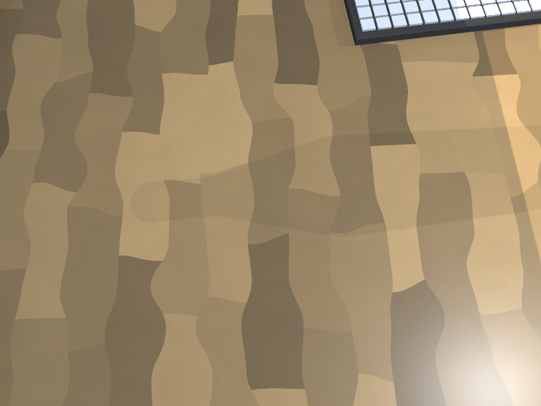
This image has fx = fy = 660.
Query: Could you figure out which of the spot at pixel (529, 252) and the spot at pixel (237, 66) is farther away?
[a] the spot at pixel (237, 66) [b] the spot at pixel (529, 252)
Result: a
Query: Could you figure out which of the spot at pixel (365, 211) and the spot at pixel (442, 3) is farther away?
[a] the spot at pixel (365, 211) [b] the spot at pixel (442, 3)
Result: b
Query: Looking at this photo, what's the depth of the spot at pixel (518, 42)?
[a] 79 cm [b] 47 cm
Result: a
Query: How far does the spot at pixel (475, 3) lie from the point of view of this shot?
[a] 120 cm [b] 52 cm [c] 35 cm [d] 79 cm
Result: d
